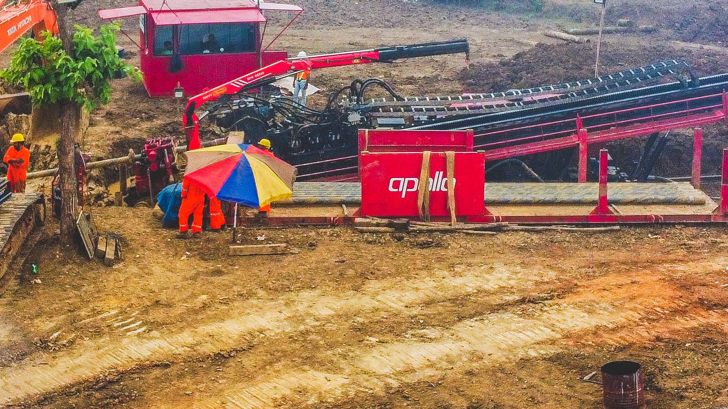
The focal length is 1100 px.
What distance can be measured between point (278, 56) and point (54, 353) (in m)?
10.8

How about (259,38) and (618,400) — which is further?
(259,38)

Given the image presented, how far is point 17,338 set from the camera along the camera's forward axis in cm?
1189

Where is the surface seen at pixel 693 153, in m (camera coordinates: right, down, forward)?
(5.24, -0.82, 17.74)

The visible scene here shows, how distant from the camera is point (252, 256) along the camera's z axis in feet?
47.4

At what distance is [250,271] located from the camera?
13898 millimetres

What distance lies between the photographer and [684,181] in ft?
59.2

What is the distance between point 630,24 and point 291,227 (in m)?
18.3

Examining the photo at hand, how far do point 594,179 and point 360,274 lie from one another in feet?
19.0

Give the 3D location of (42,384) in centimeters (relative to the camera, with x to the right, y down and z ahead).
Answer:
(-316, 176, 1091)

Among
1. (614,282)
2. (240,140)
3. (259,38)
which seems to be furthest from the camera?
(259,38)

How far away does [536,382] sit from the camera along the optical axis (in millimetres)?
11158

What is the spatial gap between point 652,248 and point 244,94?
23.4ft

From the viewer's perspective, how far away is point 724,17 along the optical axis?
3094 cm

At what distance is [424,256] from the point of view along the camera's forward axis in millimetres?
14597

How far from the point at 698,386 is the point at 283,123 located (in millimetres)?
8265

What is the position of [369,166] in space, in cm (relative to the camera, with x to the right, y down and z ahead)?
(8, -55, 1555)

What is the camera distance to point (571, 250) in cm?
1492

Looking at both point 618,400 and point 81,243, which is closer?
point 618,400

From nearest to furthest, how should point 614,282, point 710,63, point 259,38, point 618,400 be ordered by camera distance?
1. point 618,400
2. point 614,282
3. point 259,38
4. point 710,63

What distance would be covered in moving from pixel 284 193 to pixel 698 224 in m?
6.11

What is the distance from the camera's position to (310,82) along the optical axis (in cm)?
2283

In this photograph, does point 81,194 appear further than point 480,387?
Yes
